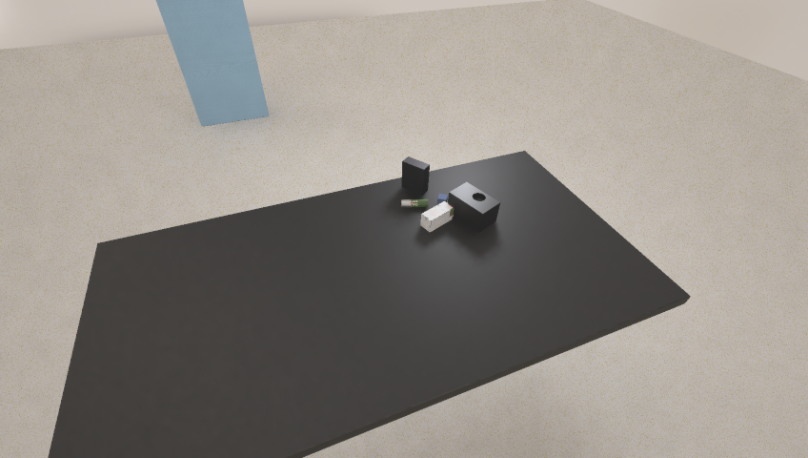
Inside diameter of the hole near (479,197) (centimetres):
3.3 cm
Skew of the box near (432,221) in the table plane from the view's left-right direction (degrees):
40°
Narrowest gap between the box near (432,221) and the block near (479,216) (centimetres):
1.1 cm
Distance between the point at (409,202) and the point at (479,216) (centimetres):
19.0 cm
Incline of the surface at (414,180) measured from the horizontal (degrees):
90°
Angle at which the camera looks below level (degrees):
43°
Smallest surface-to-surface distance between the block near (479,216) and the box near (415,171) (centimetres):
8.6 cm
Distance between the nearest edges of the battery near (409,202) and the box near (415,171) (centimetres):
3.3 cm
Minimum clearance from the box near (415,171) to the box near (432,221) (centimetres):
8.5 cm
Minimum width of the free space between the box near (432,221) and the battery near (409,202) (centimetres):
3.6 cm
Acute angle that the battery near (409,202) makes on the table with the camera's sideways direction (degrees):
4°
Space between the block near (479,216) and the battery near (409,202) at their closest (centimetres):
4.9 cm
